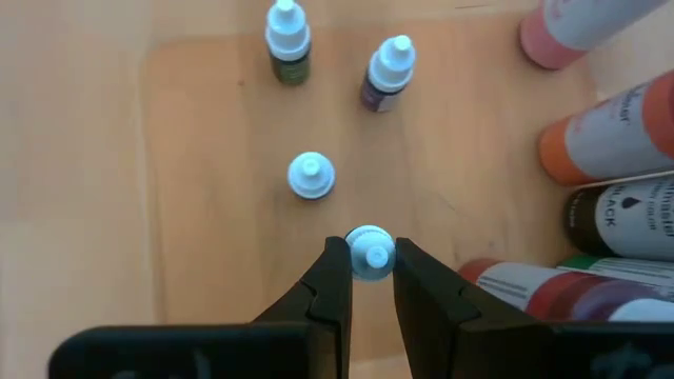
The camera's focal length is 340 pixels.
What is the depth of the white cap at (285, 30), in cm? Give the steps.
True size ≈ 1.7 cm
Edge pixels: (265, 30), (309, 30)
Size in pixels = 309 - 265 = 44 px
Distance from the camera = focal length * true size / size in pixels = 340 * 1.7 / 44 = 13.1 cm
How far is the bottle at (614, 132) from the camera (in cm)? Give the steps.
True size ≈ 3.1 cm
Edge pixels: (601, 102), (633, 175)
Size in pixels = sqrt((633 - 601)^2 + (175 - 102)^2) = 80 px
Distance from the camera = focal length * true size / size in pixels = 340 * 3.1 / 80 = 13.2 cm
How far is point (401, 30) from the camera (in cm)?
17.7
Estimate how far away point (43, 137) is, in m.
0.16
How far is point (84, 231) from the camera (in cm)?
15.4
